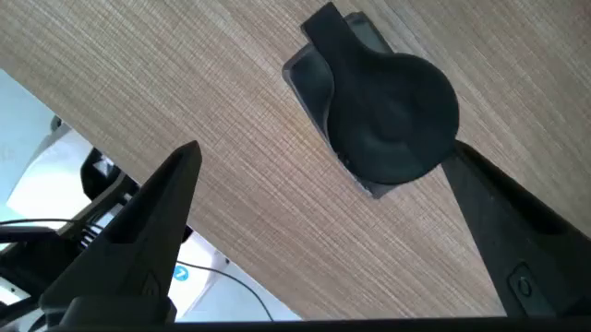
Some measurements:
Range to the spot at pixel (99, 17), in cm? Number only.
20.4
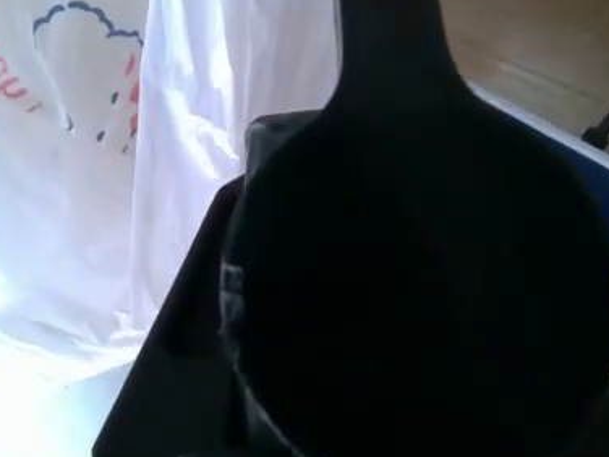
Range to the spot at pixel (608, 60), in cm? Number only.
21.4
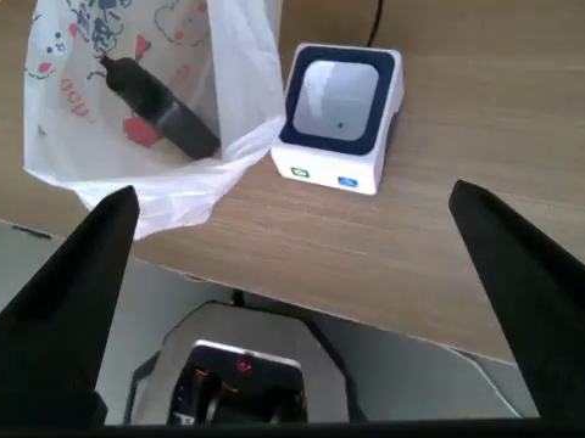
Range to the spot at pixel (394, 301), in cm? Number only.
35.4
